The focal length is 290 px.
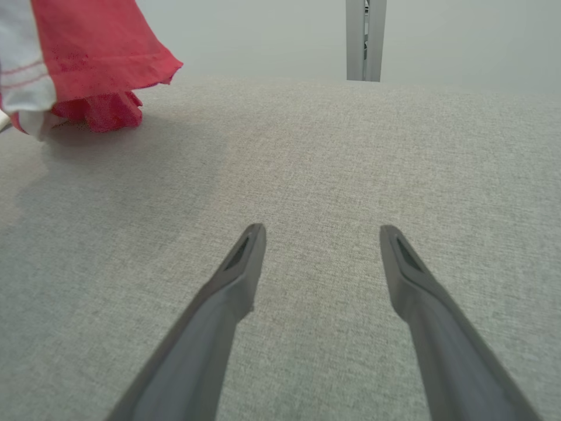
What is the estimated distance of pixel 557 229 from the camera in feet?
0.47

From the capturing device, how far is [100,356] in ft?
0.48

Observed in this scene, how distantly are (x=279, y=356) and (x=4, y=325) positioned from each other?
15.9cm

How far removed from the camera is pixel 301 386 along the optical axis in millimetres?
119

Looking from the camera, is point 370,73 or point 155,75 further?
point 370,73

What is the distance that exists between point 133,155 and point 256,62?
515 millimetres

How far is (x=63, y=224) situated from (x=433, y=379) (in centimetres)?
24.3

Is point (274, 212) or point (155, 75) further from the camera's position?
point (155, 75)

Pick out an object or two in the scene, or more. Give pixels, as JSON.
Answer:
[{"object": "garment", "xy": [96, 47]}]

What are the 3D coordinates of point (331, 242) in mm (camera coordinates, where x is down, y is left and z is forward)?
(18, -29, 162)

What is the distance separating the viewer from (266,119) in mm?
278

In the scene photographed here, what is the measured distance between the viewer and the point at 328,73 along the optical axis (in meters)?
0.64

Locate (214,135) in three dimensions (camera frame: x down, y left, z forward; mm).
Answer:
(-68, 59, 268)

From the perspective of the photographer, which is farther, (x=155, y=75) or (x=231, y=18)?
(x=231, y=18)

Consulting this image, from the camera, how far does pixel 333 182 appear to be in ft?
0.65

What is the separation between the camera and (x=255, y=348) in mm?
133

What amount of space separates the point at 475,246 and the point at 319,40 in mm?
587

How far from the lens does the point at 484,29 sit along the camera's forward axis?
1.543 ft
